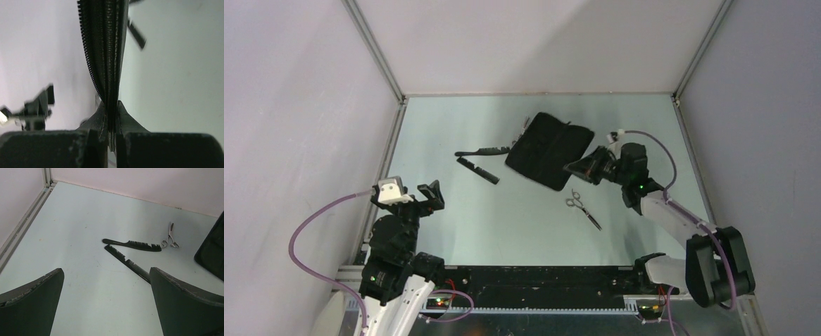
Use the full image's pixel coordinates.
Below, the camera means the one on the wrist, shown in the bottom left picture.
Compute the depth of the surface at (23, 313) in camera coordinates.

0.078 metres

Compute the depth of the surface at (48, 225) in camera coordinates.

0.491 metres

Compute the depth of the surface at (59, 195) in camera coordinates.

0.596 metres

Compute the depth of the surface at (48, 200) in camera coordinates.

0.567 metres

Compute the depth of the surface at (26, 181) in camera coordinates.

0.520 metres

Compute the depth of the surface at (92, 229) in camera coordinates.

0.520 metres

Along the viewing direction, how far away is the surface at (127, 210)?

0.624 metres

